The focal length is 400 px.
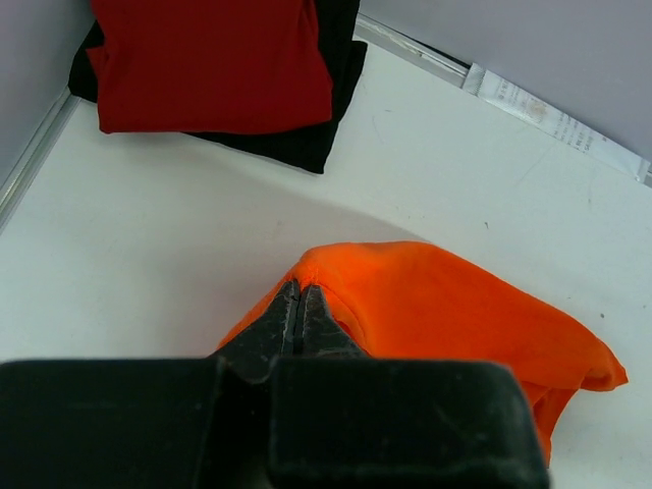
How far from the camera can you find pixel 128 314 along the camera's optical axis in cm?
41.7

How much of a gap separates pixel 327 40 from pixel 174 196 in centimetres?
25.9

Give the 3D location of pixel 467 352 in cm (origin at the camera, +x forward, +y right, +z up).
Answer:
(43.1, 16.1, -11.3)

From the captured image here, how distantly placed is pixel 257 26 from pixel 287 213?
20.4 centimetres

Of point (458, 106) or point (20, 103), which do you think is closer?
point (20, 103)

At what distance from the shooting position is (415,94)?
20.96 inches

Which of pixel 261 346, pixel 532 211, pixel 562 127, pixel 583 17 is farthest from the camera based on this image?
pixel 562 127

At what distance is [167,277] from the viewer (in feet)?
1.415

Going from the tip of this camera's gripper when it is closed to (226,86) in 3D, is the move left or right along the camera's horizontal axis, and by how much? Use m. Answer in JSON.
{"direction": "left", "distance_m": 0.089}

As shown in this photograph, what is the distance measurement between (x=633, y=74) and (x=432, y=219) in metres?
0.308

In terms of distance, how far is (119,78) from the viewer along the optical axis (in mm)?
393

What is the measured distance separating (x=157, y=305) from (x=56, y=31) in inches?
12.06

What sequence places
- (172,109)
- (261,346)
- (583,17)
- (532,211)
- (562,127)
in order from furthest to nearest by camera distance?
(562,127) > (532,211) > (583,17) > (172,109) > (261,346)

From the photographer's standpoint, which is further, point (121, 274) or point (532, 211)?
point (532, 211)

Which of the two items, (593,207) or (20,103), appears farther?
(593,207)

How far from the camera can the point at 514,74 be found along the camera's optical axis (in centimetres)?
56.2

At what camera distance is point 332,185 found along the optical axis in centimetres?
48.7

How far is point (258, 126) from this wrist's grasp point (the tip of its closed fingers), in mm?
320

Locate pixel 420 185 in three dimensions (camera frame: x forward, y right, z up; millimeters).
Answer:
(511, 130, 80)

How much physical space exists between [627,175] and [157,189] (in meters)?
0.653

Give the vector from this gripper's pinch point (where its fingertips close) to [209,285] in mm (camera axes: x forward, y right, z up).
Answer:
(289, -114, -24)

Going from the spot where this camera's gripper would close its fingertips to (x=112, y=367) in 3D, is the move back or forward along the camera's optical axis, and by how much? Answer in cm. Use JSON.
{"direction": "back", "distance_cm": 11.5}

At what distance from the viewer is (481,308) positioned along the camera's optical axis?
438 millimetres

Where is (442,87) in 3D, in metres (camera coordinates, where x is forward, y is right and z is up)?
(0.543, 0.170, 0.220)

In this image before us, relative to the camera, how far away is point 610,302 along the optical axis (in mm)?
542

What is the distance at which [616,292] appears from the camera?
0.547 m

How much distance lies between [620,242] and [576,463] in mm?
304
